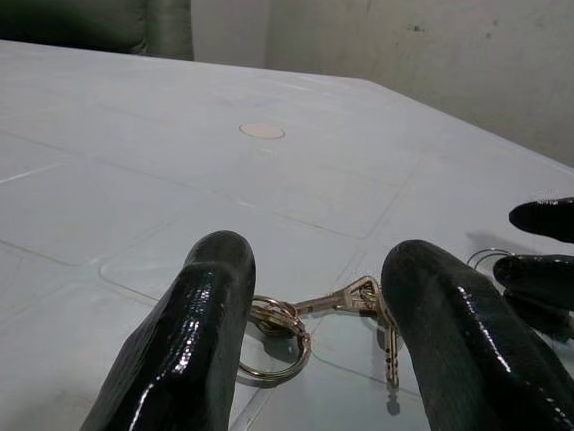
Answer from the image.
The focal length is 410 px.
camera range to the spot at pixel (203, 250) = 9.3 cm.
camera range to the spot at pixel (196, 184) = 31.6 cm.
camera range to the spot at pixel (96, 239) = 23.4 cm.
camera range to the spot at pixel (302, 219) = 29.2 cm.
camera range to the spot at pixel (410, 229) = 30.4 cm.
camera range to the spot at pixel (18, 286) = 19.2 cm.
